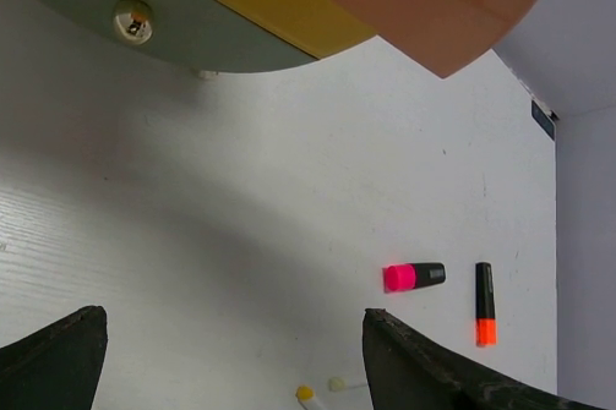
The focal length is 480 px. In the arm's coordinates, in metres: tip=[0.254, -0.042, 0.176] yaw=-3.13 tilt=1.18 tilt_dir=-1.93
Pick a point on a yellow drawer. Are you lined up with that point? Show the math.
Yellow drawer: pixel (271, 3)
Where the gripper would land if lowered vertically: (48, 325)
Gap right in the image ≈ 0.060 m
Gap up in the image ≈ 0.164 m
Image right, in the arm's axes = (cos(yaw), sin(yaw)) = (cos(-3.13), sin(-3.13)) = (-1.000, -0.012)
Image up, in the arm's axes = (-sin(yaw), cos(yaw)) = (0.012, -1.000)
Move = gap right × image right + gap up × image up = 0.060 × (-1.000, -0.012) + 0.164 × (0.012, -1.000) = (-0.058, -0.165) m
New position = tip + move = (0.254, -0.042) + (-0.058, -0.165) = (0.196, -0.207) m
Length of the move = √((-0.058)² + (-0.165)²) = 0.175 m
Lined up (within 0.02 m)? 0.175 ≥ 0.02, so no
